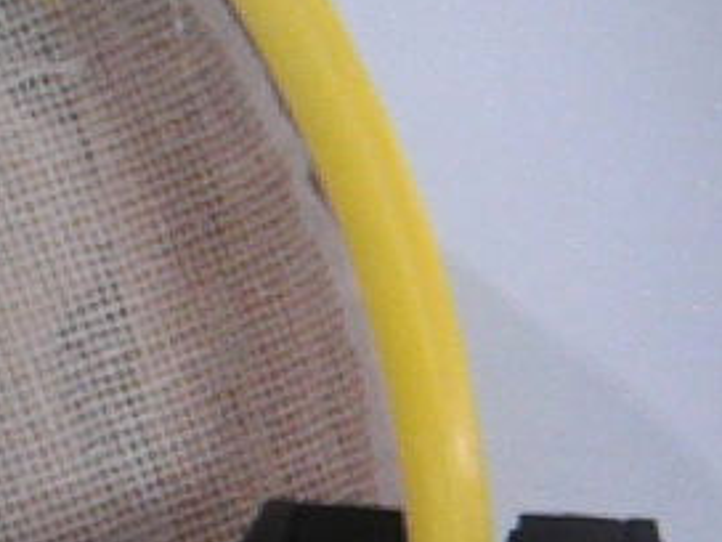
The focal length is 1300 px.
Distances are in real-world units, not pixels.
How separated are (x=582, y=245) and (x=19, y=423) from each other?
138mm

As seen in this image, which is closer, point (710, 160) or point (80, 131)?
point (80, 131)

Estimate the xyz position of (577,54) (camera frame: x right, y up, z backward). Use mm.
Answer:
(45, 45, -269)

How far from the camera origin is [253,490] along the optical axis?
0.486ft

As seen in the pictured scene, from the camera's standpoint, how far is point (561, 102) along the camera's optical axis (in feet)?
0.875

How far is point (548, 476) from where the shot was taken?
0.816 ft

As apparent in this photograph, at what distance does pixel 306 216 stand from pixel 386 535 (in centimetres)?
4.5

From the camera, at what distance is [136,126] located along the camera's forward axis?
0.154 meters

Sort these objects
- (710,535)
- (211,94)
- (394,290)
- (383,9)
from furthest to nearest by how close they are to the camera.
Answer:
(383,9) > (710,535) > (211,94) > (394,290)

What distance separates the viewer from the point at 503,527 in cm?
24.6

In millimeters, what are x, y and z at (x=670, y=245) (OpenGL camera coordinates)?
(63, 5, -261)

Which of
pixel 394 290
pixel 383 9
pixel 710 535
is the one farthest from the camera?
pixel 383 9

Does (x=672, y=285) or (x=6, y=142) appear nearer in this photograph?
(x=6, y=142)

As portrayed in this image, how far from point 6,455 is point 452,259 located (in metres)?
0.124

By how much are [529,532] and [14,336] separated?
0.071 metres

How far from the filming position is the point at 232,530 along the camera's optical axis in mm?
149

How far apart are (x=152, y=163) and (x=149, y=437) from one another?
1.24 inches

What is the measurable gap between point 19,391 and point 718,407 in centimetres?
15.0

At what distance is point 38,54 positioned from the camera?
0.515ft

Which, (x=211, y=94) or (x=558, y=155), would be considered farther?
(x=558, y=155)

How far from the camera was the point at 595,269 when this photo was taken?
259 mm

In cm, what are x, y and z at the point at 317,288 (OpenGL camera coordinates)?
(-0.5, -0.2, -14.3)

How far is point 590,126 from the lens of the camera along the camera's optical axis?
0.266 m
